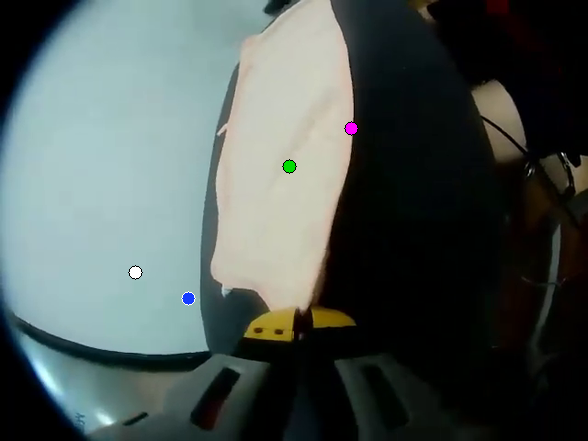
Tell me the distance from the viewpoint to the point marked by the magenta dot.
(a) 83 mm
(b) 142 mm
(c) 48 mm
(b)
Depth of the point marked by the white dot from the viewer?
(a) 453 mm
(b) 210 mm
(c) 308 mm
(a)
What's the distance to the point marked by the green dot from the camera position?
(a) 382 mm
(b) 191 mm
(b)
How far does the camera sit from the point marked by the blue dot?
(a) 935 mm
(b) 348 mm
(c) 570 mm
(c)
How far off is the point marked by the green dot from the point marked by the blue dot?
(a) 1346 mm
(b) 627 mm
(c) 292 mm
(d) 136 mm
(b)
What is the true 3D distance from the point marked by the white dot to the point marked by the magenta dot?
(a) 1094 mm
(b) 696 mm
(b)
